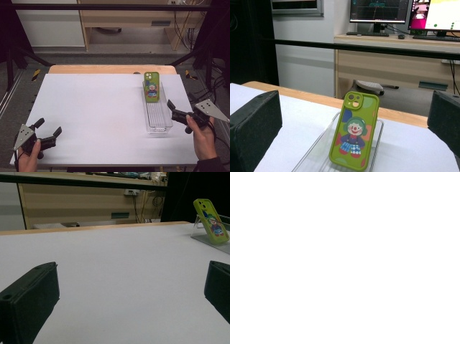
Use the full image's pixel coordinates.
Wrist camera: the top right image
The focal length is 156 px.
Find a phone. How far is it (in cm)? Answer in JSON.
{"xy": [354, 138], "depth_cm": 30.9}
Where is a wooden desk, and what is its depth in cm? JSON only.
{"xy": [404, 68], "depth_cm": 137.3}
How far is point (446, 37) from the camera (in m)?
1.401
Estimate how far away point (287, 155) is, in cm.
32.5
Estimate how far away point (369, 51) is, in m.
1.115
